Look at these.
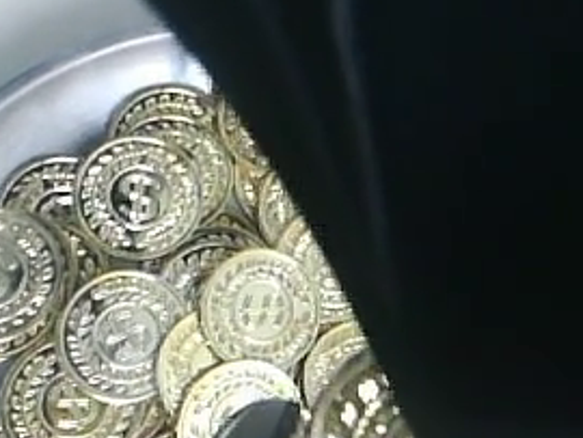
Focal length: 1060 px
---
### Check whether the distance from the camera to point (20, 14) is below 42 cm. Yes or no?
yes

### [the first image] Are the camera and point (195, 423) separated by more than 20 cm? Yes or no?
yes

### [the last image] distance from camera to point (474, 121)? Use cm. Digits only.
6.8

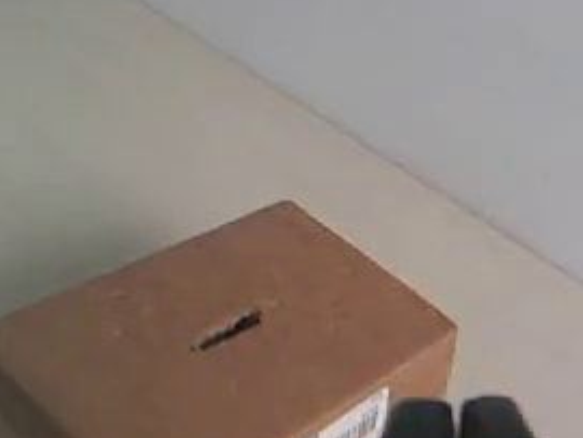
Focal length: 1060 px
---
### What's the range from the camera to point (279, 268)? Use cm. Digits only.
56.9

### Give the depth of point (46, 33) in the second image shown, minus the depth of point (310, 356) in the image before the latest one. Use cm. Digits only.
61.8

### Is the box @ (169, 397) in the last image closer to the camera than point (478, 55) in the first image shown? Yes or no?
no

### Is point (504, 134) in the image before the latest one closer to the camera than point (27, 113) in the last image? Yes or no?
yes

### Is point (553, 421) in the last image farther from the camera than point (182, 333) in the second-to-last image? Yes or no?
yes

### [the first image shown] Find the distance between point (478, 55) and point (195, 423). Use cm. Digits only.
23.5

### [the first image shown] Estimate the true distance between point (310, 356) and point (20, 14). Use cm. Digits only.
12.4

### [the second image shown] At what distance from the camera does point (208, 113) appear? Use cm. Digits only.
86.9

